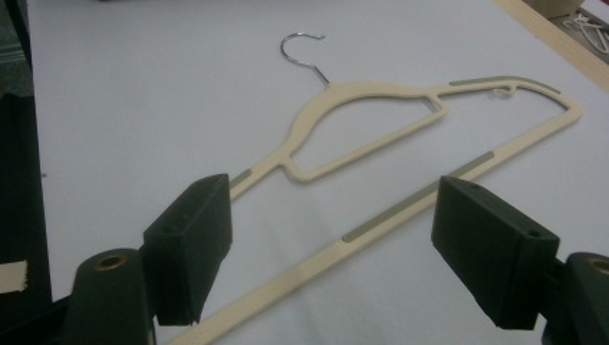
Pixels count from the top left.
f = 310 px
Can you tell how far point (x=200, y=95) is from the camera, in inches? -> 10.1 inches
From where this photo was taken, how far away is point (x=484, y=286), in inches? -> 3.1 inches
How far is point (x=296, y=84) from point (x=338, y=81), in inches? -> 1.5 inches
